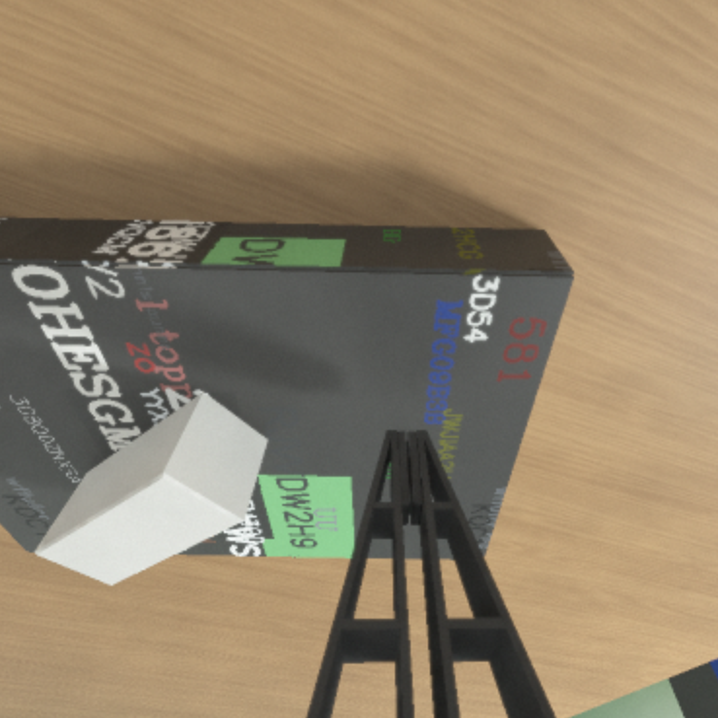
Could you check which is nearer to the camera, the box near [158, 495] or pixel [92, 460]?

box near [158, 495]

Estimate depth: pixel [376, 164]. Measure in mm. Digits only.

118

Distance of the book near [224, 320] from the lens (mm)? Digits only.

117

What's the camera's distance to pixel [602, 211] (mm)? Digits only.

121

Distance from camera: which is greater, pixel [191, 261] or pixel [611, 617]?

pixel [611, 617]

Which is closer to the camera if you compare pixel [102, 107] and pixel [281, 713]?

pixel [102, 107]

